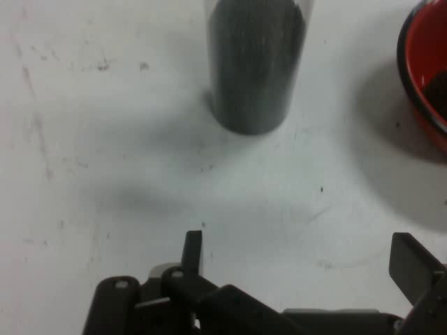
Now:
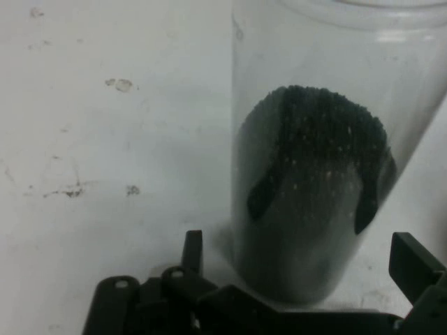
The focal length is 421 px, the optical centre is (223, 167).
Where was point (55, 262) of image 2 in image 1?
[95, 112]
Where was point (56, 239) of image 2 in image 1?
[94, 98]
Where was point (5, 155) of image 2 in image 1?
[50, 41]
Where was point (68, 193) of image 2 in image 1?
[98, 68]
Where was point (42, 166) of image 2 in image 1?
[77, 48]
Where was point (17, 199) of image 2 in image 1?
[63, 71]
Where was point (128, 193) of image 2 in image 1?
[141, 68]
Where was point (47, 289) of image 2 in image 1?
[92, 128]
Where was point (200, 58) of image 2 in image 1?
out of view
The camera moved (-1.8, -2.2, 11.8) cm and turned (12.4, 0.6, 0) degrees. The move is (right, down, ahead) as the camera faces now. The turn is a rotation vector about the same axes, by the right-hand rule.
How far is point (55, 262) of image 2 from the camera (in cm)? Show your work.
Same point in image 1: (95, 112)
Lens distortion: small
Corrected for the turn = (95, 112) rotated by (-12.4, -0.6, 0) degrees = (91, 203)
Parallax in y = 203 - 262 = -59 px
Pixels from centre = 203 - 167 = 36 px
Depth = (focal length * move down - pixels from centre * move ahead) / parallax = (421 * (-2.2) - 36 * 11.8) / (-59) = (-926.2 - 424.8) / (-59) = -1351 / (-59) = 22.9 cm
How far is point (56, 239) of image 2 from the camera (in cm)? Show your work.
Same point in image 1: (94, 98)
Lens distortion: small
Corrected for the turn = (94, 98) rotated by (-12.4, -0.6, 0) degrees = (91, 190)
Parallax in y = 190 - 239 = -49 px
Pixels from centre = 190 - 167 = 23 px
Depth = (focal length * move down - pixels from centre * move ahead) / parallax = (421 * (-2.2) - 23 * 11.8) / (-49) = (-926.2 - 271.4) / (-49) = -1197.6 / (-49) = 24.4 cm
